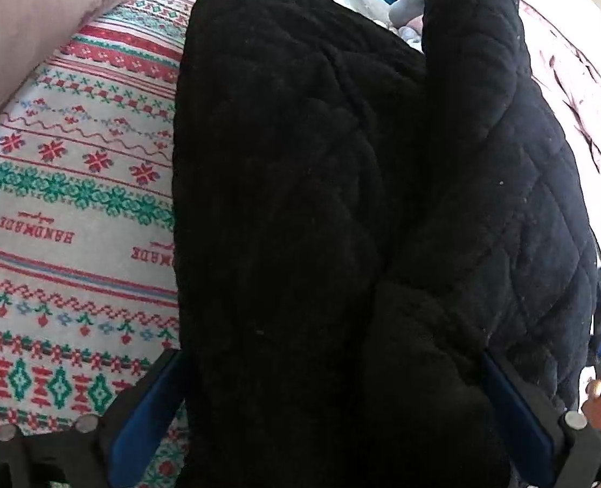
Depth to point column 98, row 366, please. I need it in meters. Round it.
I'd say 0.11 meters.

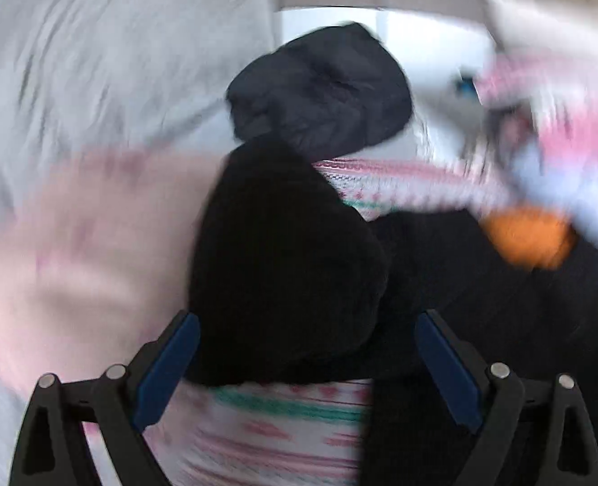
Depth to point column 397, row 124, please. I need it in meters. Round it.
I'd say 0.55 meters.

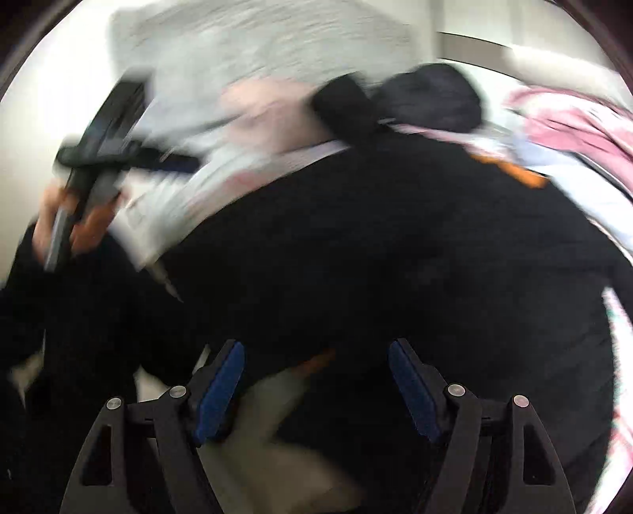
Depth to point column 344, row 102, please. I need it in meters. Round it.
I'd say 0.42 meters.

